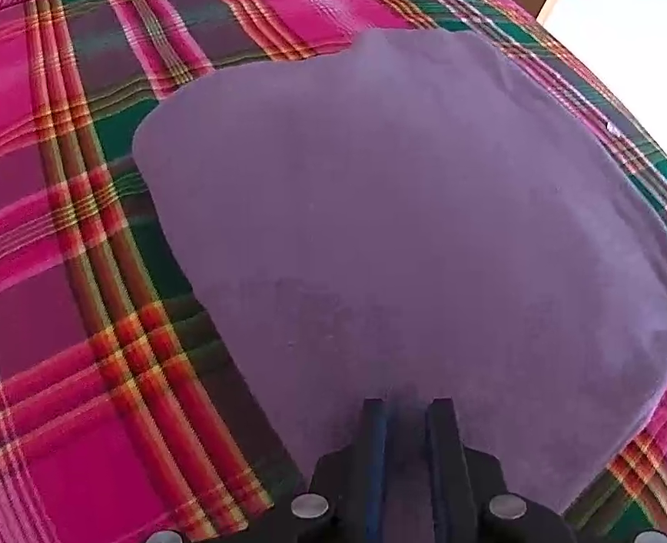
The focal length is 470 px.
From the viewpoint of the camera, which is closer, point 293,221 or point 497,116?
point 293,221

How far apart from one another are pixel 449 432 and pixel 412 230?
7.8cm

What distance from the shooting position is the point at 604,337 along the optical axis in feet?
0.518

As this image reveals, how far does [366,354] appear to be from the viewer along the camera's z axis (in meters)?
0.138

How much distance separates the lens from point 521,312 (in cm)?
15.5

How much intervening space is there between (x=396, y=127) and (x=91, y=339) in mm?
142

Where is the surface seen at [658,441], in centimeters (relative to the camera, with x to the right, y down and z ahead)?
(14.4, 7.7, 16.4)

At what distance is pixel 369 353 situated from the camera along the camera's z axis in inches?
5.46

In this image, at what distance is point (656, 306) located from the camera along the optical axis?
0.174m

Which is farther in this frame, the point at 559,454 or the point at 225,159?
the point at 225,159

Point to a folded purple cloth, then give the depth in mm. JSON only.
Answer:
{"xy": [414, 213], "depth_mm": 165}

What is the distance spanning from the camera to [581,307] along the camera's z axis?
0.162 metres

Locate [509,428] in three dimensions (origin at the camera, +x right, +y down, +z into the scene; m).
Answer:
(0.055, 0.049, 0.135)

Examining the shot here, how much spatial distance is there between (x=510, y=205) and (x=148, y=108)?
0.184 metres

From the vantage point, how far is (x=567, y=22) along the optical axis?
1315mm

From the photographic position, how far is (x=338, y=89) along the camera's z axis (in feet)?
0.628

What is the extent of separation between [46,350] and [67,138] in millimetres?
114

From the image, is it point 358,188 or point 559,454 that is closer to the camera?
point 559,454
